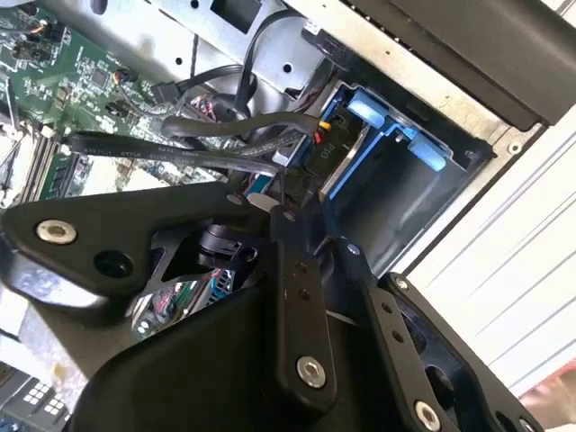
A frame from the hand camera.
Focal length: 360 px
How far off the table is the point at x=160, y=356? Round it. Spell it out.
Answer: twenty-six centimetres
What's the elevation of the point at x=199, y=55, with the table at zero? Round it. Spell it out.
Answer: zero centimetres
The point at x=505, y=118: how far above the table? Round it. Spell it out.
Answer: sixteen centimetres
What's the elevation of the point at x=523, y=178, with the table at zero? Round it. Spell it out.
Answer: zero centimetres
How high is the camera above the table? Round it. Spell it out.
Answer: thirty centimetres
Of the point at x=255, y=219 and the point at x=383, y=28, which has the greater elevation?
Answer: the point at x=255, y=219
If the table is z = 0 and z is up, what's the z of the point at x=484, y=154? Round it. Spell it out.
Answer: fifteen centimetres
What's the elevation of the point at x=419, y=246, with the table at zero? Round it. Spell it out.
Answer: sixteen centimetres
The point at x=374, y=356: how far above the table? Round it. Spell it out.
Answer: twenty-four centimetres
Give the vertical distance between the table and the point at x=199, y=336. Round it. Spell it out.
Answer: twenty-five centimetres
